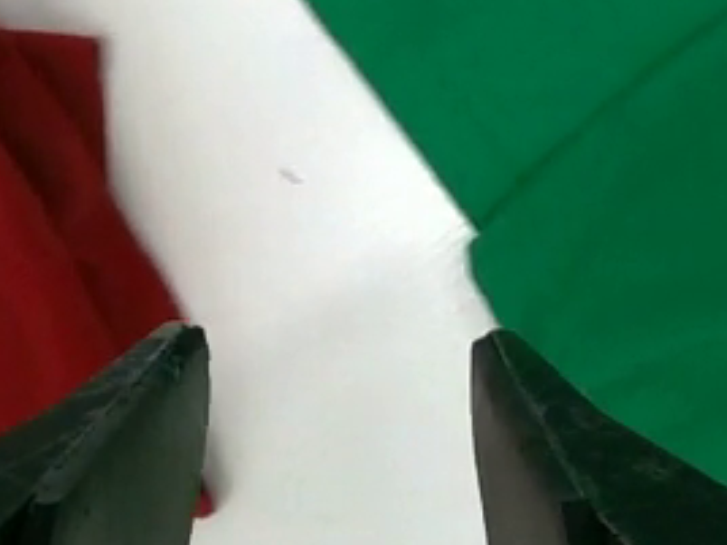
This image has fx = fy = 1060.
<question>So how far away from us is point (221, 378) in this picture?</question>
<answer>~13.7 in.</answer>
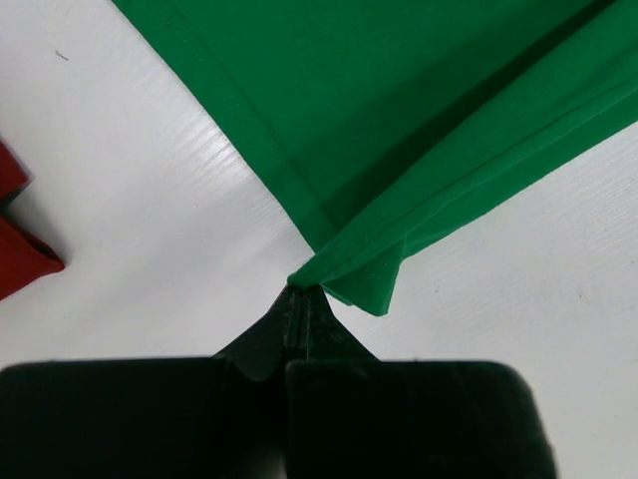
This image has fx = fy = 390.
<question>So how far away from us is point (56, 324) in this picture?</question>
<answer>~10.0 in.</answer>
